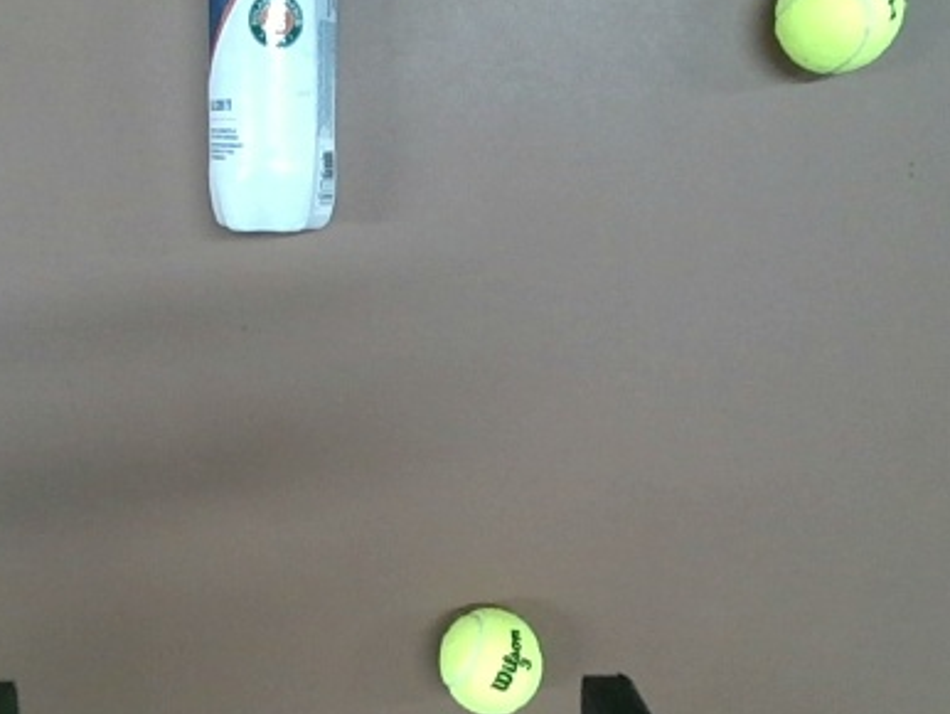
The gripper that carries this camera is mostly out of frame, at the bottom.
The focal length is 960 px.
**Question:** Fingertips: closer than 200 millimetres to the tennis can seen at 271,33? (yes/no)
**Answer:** no

